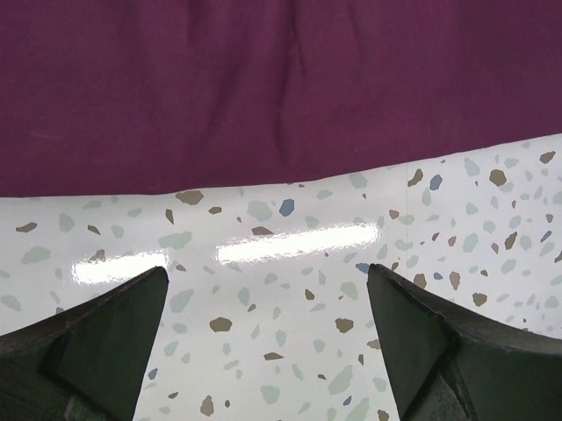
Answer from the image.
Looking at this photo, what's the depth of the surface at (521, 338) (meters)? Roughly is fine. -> 0.07
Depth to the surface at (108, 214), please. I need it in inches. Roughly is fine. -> 10
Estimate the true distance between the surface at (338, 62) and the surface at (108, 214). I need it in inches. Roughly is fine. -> 8
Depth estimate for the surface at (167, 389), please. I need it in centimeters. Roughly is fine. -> 30
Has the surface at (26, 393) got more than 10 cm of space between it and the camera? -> no
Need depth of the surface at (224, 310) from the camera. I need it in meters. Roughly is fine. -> 0.30
